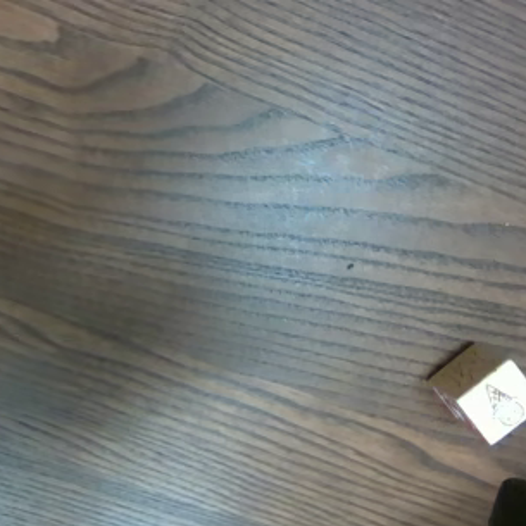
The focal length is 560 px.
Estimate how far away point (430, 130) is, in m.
0.26
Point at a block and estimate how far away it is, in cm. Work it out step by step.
Location: (485, 390)
Edge pixels: (457, 416), (517, 366)
Apparent size = sqrt((517 - 457)**2 + (416 - 366)**2) = 78 px
Actual size ~ 3.4 cm
Depth = focal length * actual size / apparent size = 560 * 3.4 / 78 = 24.4 cm
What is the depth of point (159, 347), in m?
0.27
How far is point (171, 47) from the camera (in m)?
0.24
